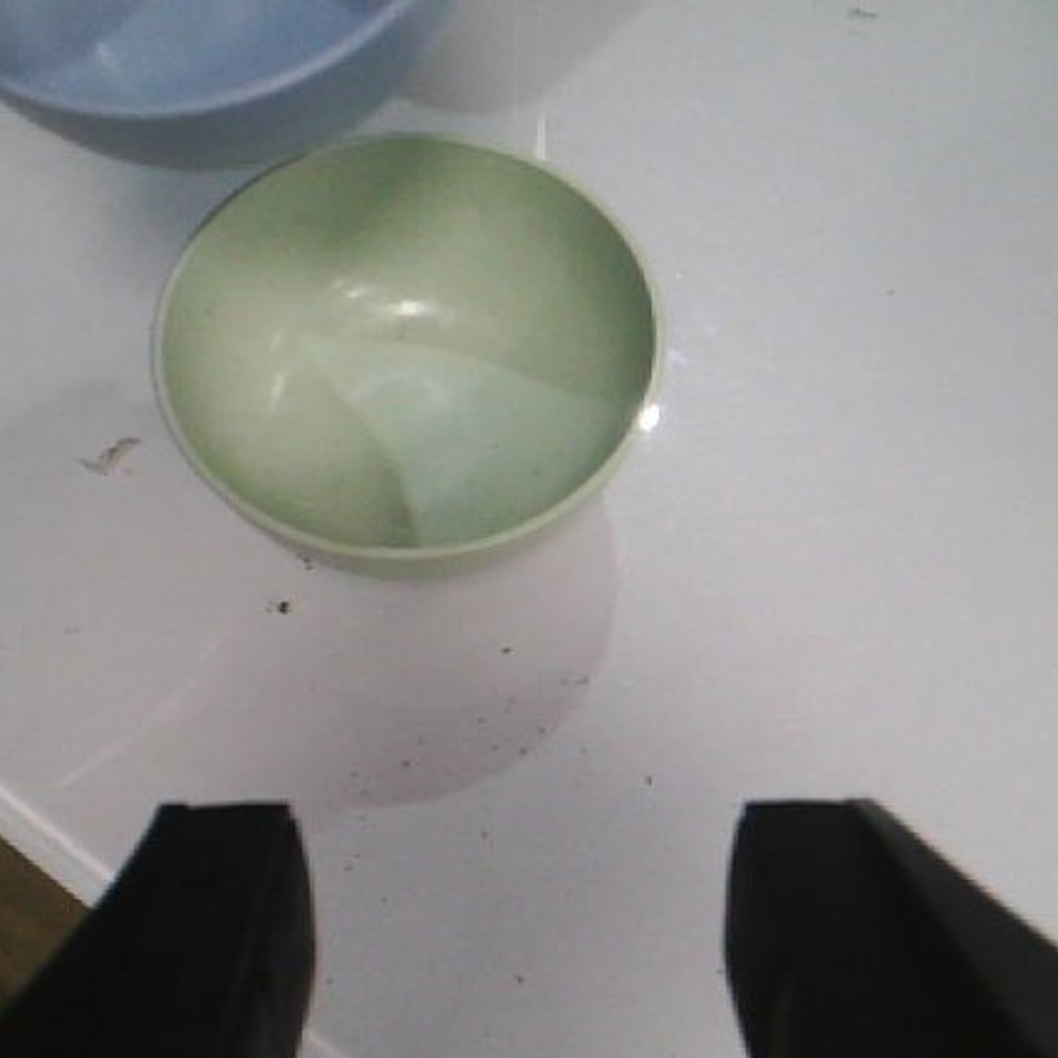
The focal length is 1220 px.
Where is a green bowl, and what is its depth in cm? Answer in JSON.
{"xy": [407, 333], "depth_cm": 36.6}
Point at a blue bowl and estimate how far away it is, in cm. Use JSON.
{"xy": [147, 80], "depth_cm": 30.8}
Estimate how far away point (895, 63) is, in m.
0.445
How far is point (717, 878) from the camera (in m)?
0.319
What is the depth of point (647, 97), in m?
0.437
